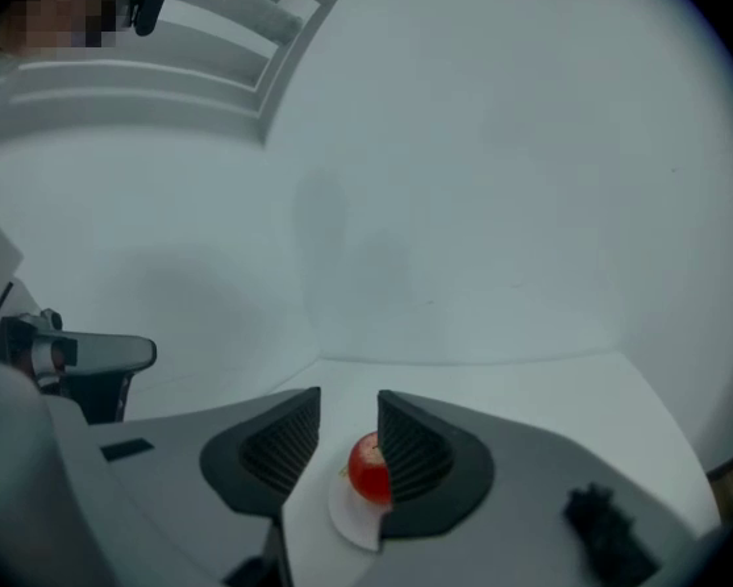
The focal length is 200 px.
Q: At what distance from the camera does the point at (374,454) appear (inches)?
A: ~7.1 inches
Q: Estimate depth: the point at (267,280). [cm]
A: ~55.8 centimeters
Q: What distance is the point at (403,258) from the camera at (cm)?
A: ~42.9 centimeters
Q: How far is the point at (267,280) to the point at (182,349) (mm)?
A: ~302 millimeters
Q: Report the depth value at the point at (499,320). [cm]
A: ~35.4 centimeters
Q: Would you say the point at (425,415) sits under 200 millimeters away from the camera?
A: yep
